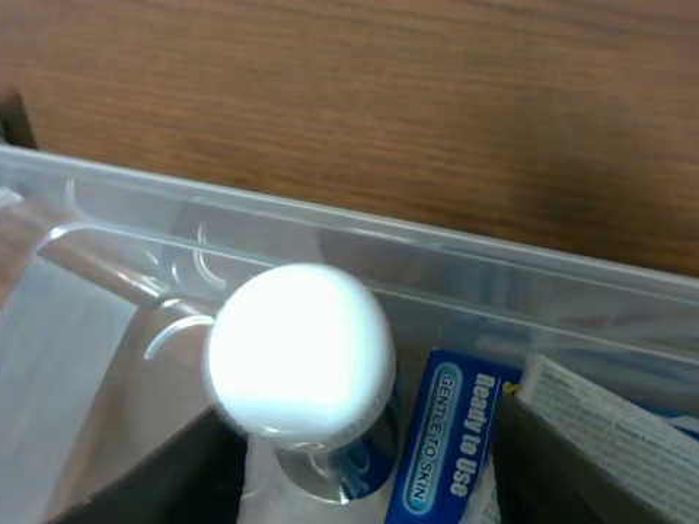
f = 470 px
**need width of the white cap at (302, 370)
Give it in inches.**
1.1

